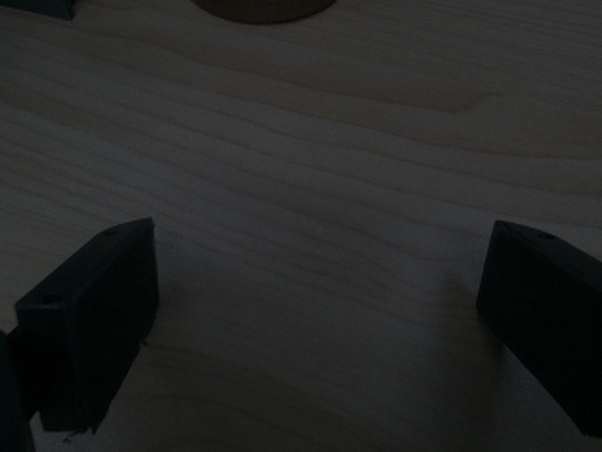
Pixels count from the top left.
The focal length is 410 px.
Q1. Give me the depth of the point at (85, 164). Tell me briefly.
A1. Estimated at 4.8 in.

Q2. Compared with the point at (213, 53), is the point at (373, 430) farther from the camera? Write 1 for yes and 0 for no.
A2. 0

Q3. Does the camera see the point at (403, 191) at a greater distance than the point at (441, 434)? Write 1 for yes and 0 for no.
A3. 1

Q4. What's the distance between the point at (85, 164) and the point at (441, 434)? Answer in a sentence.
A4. It's about 4.7 in.

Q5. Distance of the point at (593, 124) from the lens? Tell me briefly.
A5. Approximately 5.3 in.

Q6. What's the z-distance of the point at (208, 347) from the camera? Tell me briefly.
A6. About 3.9 in from the camera.

